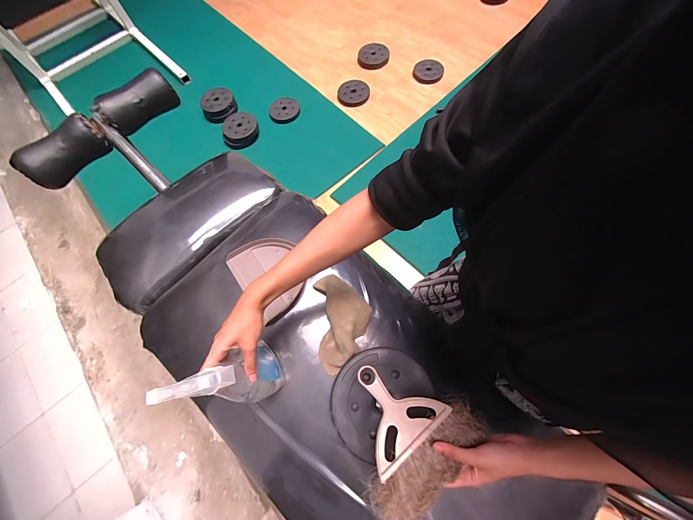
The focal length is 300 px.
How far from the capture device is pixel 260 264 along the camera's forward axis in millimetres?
601

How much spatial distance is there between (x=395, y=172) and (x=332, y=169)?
4.550 feet

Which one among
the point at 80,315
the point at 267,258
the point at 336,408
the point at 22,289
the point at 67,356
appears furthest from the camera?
the point at 22,289

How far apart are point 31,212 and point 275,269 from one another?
70.63 inches

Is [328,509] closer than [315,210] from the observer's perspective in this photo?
Yes

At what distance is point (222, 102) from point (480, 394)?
1829 mm

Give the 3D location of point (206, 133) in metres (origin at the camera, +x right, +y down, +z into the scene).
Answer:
(-0.820, -0.739, 1.729)

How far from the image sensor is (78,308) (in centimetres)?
124.6

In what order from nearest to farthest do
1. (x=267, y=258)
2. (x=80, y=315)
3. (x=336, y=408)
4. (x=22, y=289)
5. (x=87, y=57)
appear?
1. (x=336, y=408)
2. (x=267, y=258)
3. (x=80, y=315)
4. (x=22, y=289)
5. (x=87, y=57)

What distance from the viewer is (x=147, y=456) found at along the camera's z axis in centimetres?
101.2

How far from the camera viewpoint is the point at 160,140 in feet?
5.573

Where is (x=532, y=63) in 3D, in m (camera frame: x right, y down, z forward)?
(0.119, -0.126, 0.190)

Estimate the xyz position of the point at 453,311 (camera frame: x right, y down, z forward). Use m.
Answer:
(0.217, 0.105, 0.601)

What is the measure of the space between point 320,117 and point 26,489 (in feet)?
7.007

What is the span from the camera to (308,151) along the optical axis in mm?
1623

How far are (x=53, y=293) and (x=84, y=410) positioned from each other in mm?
544

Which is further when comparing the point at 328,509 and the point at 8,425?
the point at 8,425

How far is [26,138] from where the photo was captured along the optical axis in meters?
1.698

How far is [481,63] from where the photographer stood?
1605mm

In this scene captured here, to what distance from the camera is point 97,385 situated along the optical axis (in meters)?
1.122

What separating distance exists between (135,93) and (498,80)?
1.121m

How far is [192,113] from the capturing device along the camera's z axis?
1.643 m

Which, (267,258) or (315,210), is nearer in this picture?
(267,258)
